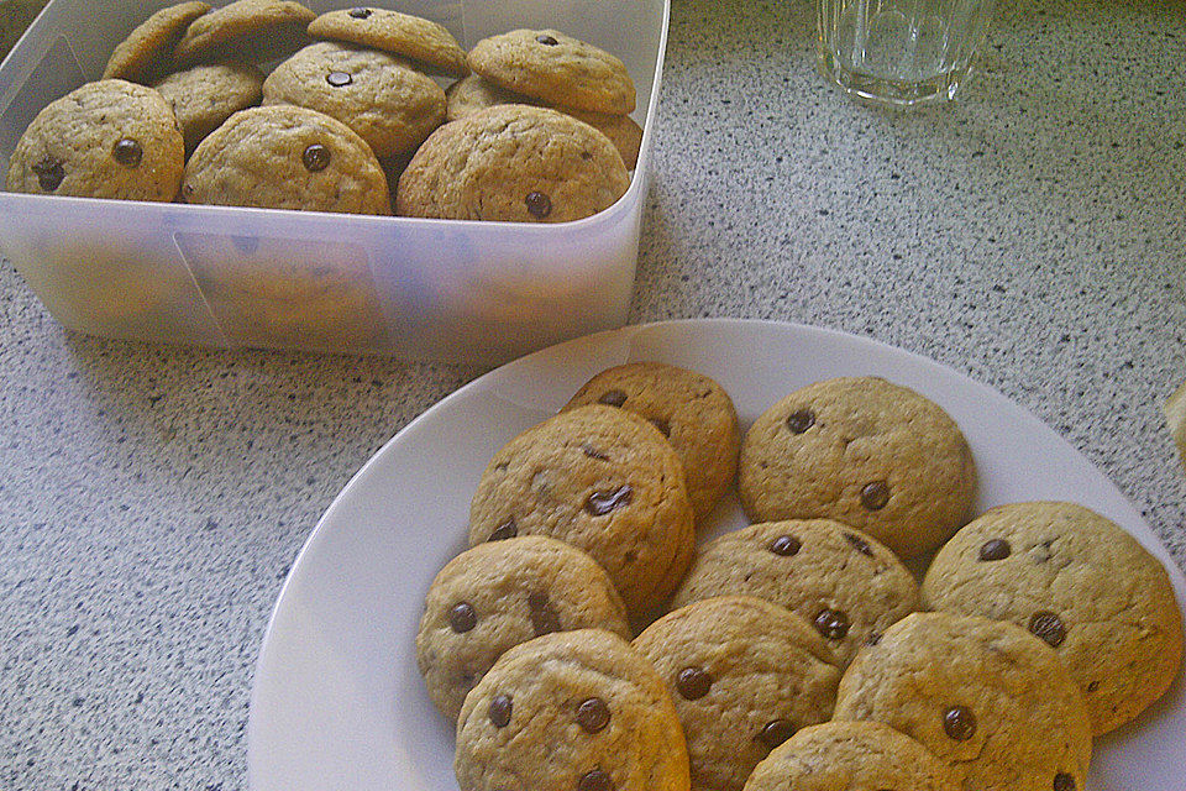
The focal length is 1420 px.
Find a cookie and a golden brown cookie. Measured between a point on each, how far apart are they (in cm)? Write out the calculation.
Cookie: pixel (809, 579), depth ~ 39.0 cm
Golden brown cookie: pixel (861, 464), depth ~ 41.6 cm
Offset across the image ~ 3.6 cm
Depth offset = 41.6 - 39.0 = 2.6 cm
Straight-line distance = sqrt(offset across the image**2 + depth offset**2) = sqrt(3.6**2 + 2.6**2) = 4.4 cm
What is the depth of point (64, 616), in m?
0.434
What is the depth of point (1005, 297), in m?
0.523
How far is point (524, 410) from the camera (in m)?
0.449
